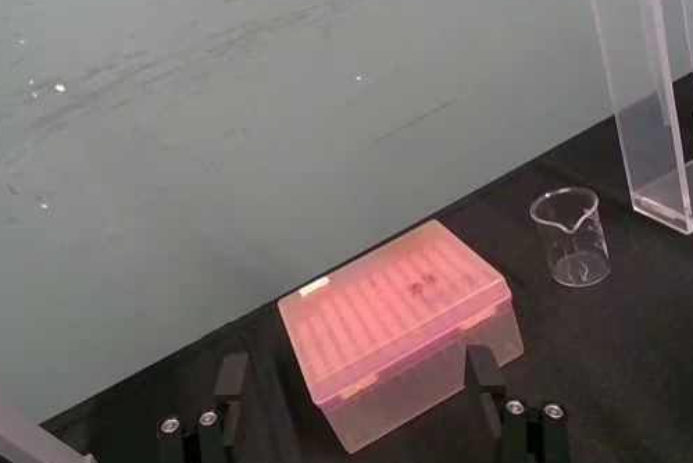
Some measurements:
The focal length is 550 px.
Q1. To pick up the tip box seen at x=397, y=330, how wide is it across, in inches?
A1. Around 4.7 inches

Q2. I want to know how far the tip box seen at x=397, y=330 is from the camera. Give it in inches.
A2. Around 11.7 inches

